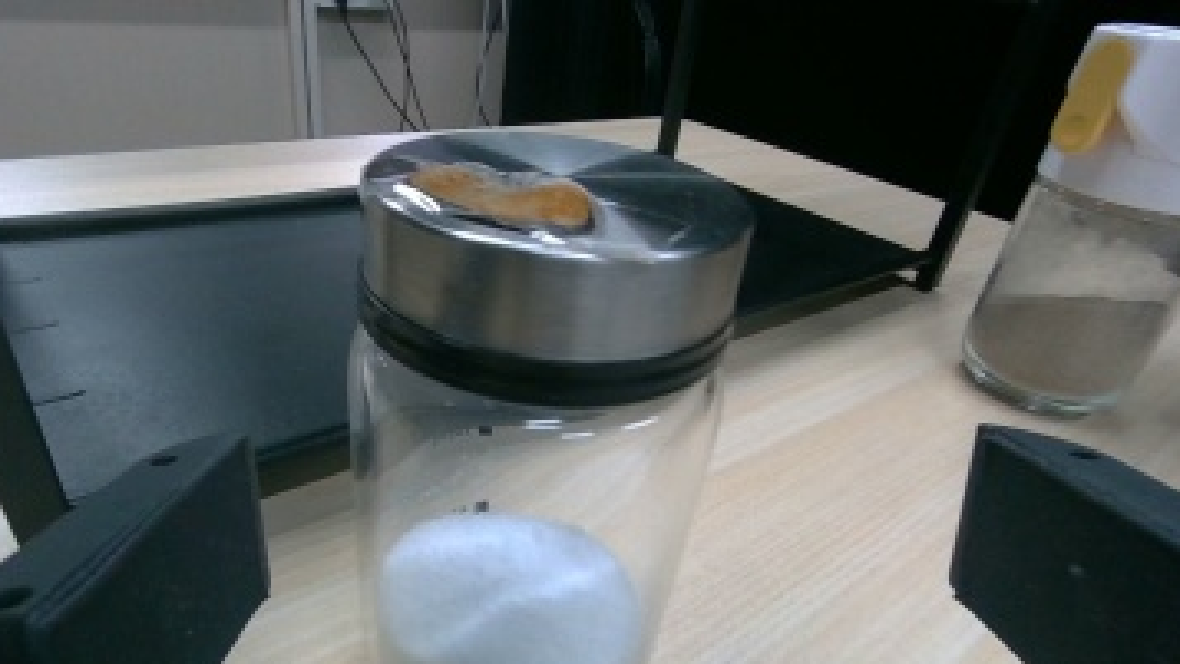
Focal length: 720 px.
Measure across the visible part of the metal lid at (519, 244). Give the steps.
Real size ~ 4.8 cm
Endpoints: (366, 226), (740, 272)
Size in pixels = sqrt((740 - 366)**2 + (272 - 226)**2) = 377 px
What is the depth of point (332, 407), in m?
0.226
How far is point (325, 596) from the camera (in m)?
0.167
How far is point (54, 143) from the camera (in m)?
1.340
